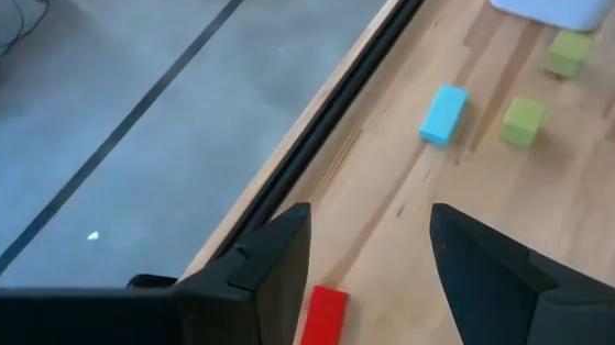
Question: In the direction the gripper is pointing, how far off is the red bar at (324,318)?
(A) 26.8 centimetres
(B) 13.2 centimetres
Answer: (B) 13.2 centimetres

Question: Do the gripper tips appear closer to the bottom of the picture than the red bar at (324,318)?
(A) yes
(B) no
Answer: (B) no

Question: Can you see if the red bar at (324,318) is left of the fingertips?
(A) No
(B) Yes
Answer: (B) Yes

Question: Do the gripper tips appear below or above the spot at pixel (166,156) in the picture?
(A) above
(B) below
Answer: (B) below

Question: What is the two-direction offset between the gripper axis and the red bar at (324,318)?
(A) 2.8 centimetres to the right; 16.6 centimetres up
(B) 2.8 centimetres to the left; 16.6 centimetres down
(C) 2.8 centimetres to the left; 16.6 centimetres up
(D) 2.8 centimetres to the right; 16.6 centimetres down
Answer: (B) 2.8 centimetres to the left; 16.6 centimetres down

